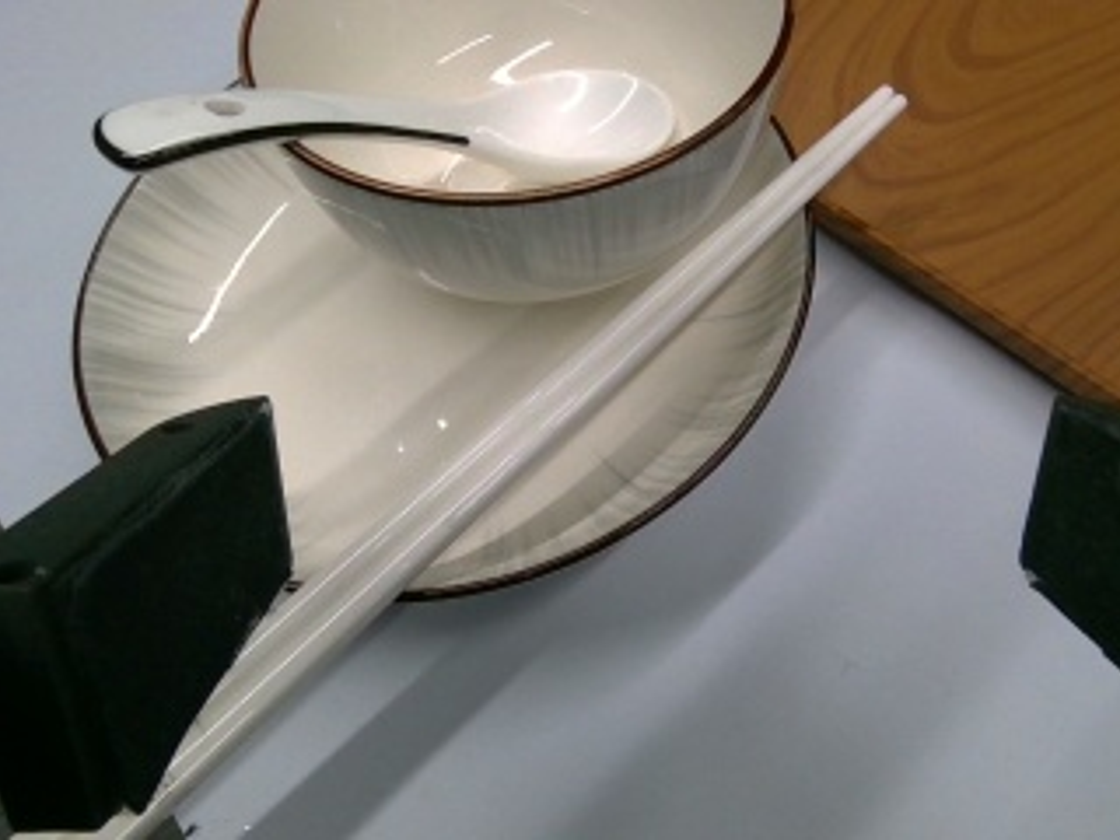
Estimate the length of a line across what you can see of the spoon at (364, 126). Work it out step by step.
Real size ≈ 12.9 cm
Edge pixels: (96, 126), (673, 126)
Apparent size = 673 - 96 = 577 px
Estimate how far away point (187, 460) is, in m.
0.076
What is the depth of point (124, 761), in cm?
6.3
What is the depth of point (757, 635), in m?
0.166
